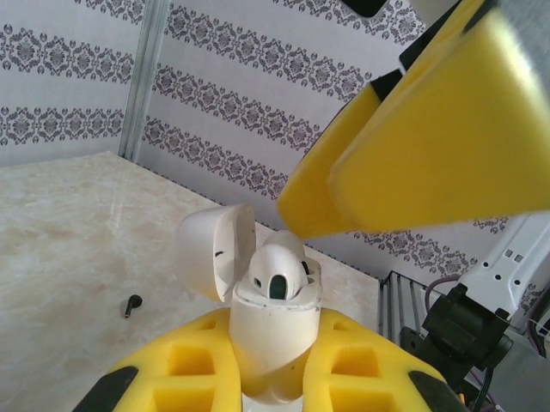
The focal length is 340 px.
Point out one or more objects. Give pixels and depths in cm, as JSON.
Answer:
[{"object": "white bud", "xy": [277, 274], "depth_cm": 7.2}, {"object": "lid", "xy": [214, 249], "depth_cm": 7.3}]

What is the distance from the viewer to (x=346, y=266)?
0.711 metres

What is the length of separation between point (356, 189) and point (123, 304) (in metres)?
0.414

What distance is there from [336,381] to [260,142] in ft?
2.477

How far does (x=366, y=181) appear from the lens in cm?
6.6

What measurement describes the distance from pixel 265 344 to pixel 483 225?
2.473 feet

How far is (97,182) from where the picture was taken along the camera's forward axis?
2.212 ft

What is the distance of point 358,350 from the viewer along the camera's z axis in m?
0.072

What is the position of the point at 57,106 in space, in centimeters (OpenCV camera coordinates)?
(-42.5, -20.4, 67.0)

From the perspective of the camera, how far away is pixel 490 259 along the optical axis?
15.44 inches

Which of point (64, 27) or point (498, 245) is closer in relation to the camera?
point (498, 245)

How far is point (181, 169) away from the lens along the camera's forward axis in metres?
0.876

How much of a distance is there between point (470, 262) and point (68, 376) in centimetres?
73.1

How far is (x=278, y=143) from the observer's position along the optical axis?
0.778m

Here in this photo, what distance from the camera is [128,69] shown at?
79.9 cm

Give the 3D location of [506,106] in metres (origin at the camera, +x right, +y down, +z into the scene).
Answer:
(0.037, -0.016, 0.052)

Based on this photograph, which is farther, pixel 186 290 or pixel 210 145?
pixel 210 145

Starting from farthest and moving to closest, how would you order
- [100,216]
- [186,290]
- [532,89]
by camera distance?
[100,216] > [186,290] > [532,89]
